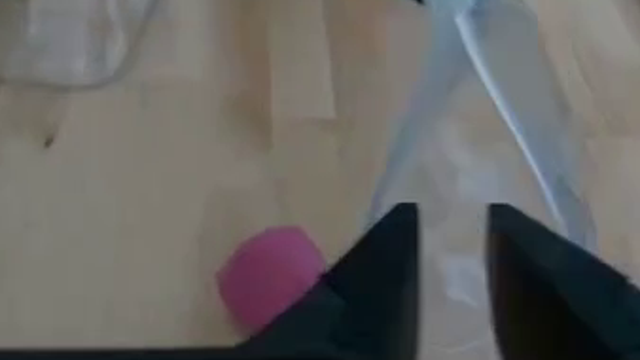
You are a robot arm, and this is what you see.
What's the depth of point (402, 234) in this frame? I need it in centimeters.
~9 cm
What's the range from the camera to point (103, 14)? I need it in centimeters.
~46 cm
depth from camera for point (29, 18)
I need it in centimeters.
~45 cm
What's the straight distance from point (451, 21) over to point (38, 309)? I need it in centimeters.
~29 cm
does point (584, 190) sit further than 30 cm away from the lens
Yes
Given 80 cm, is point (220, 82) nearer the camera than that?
Yes
